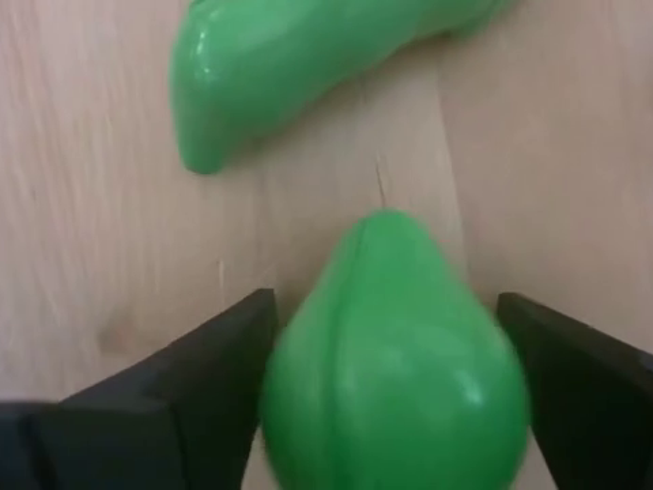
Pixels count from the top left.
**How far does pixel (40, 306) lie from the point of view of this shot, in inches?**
4.5 in

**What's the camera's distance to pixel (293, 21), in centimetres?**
8.1 cm

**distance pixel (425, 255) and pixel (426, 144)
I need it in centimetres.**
3.4 cm

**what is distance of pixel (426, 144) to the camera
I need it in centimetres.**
10.8 cm

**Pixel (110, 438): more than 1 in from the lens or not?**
Yes

